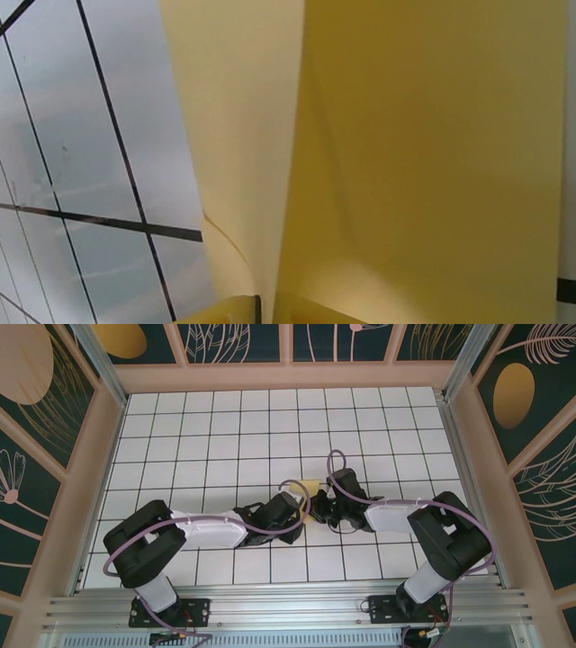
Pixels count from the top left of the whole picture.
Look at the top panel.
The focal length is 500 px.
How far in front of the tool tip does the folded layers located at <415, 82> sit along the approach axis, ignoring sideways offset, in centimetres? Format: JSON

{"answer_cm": 1.0}

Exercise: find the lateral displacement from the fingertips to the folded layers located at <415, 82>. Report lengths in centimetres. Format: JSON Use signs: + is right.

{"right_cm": 2.5}

